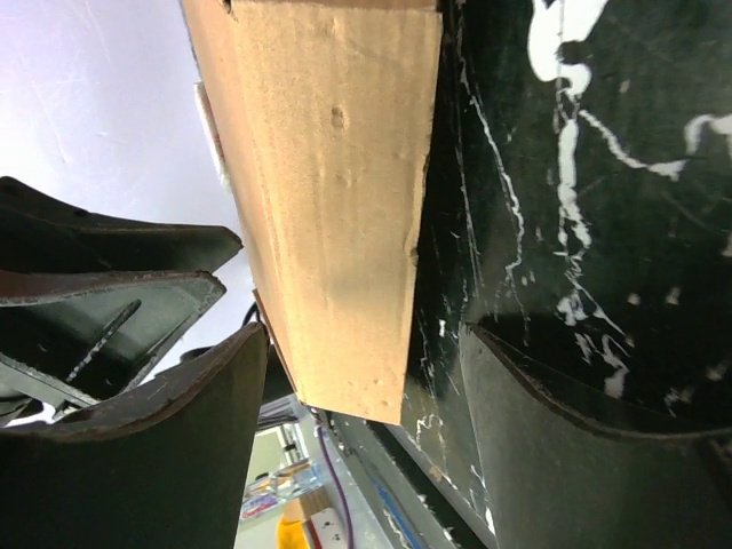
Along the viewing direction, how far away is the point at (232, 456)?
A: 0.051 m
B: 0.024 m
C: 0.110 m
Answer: C
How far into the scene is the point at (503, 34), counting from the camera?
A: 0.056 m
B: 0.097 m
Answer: B
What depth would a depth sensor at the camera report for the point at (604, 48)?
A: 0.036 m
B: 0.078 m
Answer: B
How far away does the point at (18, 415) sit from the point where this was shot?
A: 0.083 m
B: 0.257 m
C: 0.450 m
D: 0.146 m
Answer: B
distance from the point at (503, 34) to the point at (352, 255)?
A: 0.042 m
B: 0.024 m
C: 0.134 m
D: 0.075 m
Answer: D
